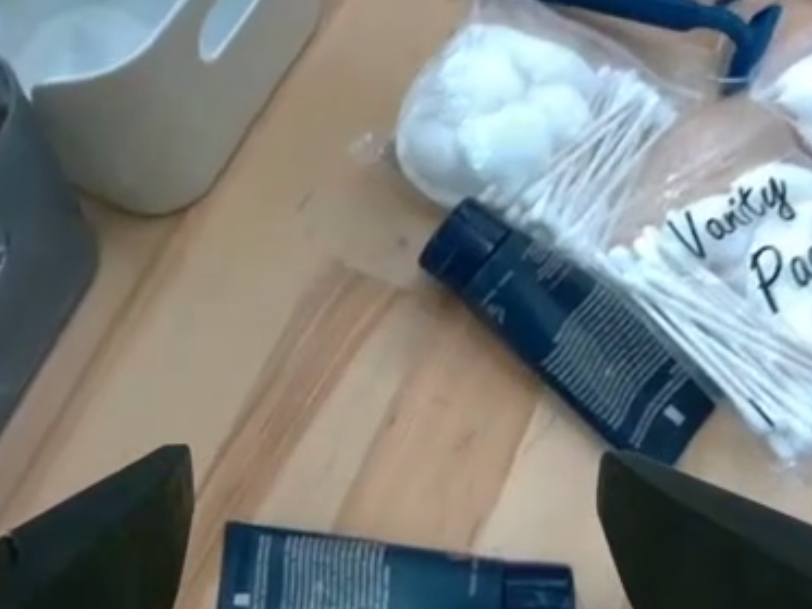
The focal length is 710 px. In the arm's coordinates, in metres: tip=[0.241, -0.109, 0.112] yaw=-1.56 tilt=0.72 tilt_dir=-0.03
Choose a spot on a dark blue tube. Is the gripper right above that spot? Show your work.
Dark blue tube: pixel (342, 607)
Going straight down, the gripper lands at: (358, 546)
Offset right in the picture: about -0.004 m
Offset up in the picture: about -0.016 m
Picture right, in the arm's axes = (cos(yaw), sin(yaw)) = (cos(-1.56), sin(-1.56)) = (0.011, -1.000)
Picture up, in the arm's axes = (-sin(yaw), cos(yaw)) = (1.000, 0.011)
Move = offset right * picture right + offset up * picture up = -0.004 * (0.011, -1.000) + (-0.016) * (1.000, 0.011) = (-0.016, 0.004) m
Goal = tip + move = (0.241, -0.109) + (-0.016, 0.004) = (0.225, -0.105) m
Distance to move = sqrt((-0.016)^2 + 0.004^2) = 0.016 m
Lined up (within 0.02 m)? 0.016 < 0.02, so yes
